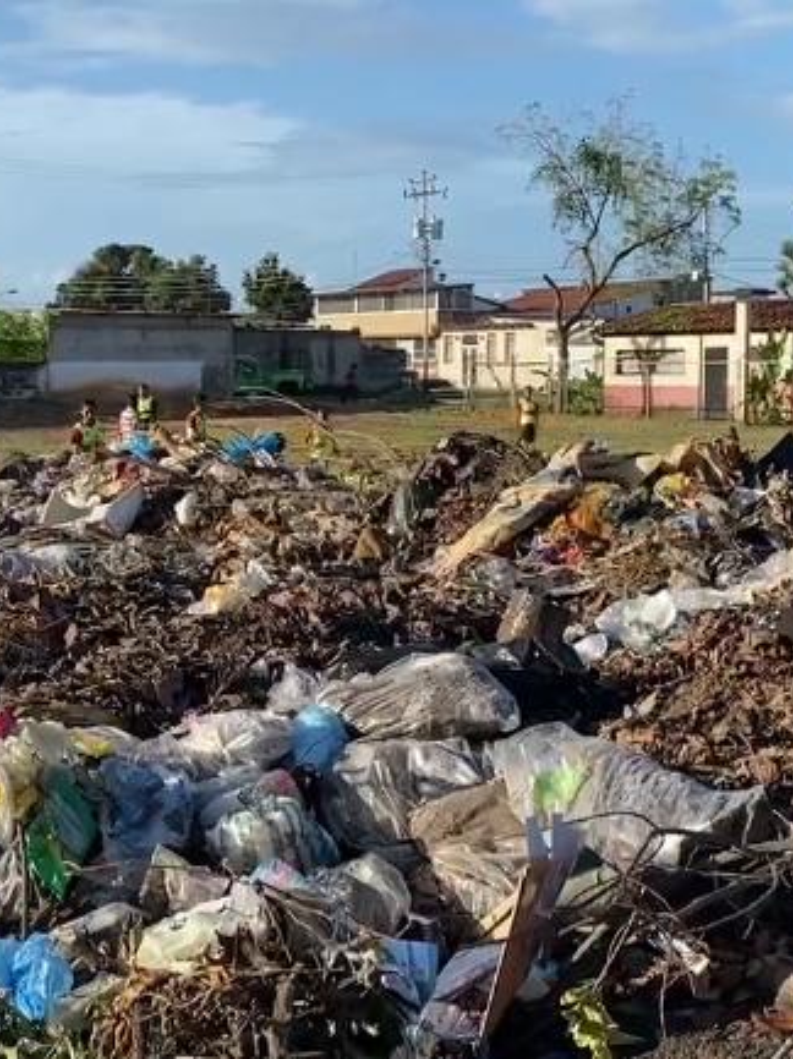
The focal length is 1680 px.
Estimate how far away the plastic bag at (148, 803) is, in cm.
477.3
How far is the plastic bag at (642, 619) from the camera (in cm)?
737.5
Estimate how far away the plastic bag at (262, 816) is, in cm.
459.0
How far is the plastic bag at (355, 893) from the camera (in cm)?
424.6
